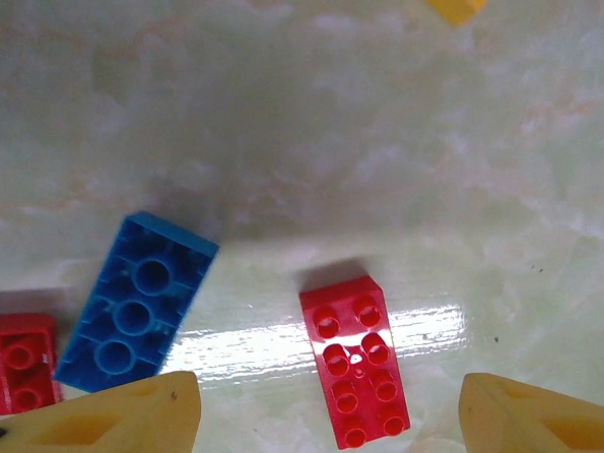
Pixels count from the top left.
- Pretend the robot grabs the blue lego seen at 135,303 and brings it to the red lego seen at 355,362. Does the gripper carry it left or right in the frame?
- right
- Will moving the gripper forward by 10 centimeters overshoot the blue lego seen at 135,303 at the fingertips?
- yes
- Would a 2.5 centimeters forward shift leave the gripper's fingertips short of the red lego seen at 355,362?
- yes
